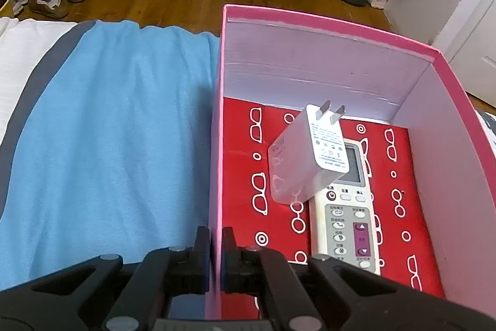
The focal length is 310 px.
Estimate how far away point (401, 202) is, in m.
0.247
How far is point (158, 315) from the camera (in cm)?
6.8
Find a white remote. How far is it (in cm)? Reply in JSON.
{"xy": [350, 220], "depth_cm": 21.4}
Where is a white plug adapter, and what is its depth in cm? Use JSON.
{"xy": [308, 158], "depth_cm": 19.0}
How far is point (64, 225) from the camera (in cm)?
21.8
